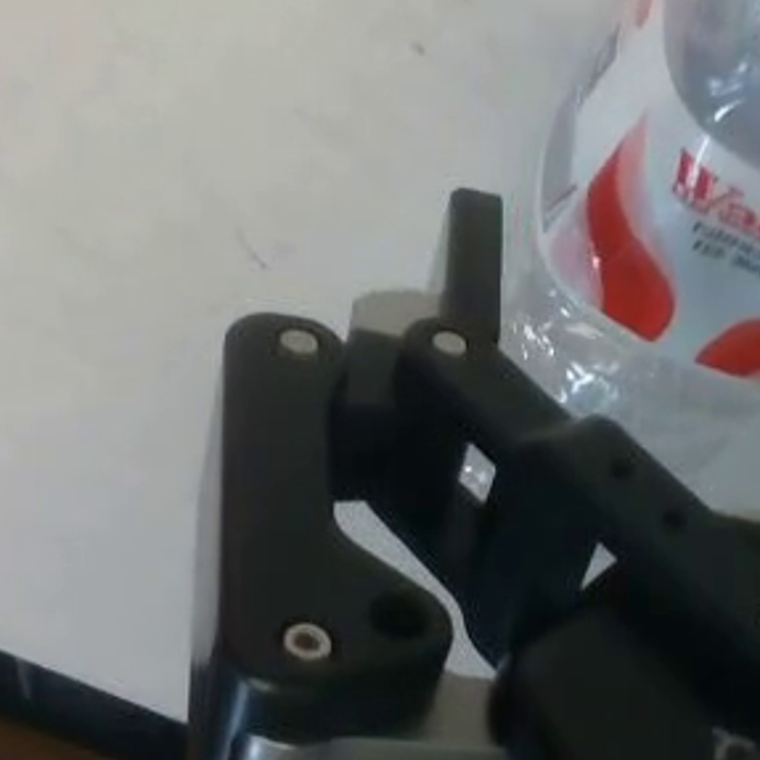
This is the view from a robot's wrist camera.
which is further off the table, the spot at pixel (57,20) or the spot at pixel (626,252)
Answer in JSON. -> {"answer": "spot at pixel (626,252)"}
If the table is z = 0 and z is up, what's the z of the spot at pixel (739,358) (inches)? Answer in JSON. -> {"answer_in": 2.3}
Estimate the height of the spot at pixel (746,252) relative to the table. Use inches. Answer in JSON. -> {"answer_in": 2.3}
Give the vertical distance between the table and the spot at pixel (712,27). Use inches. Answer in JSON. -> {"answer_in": 1.6}
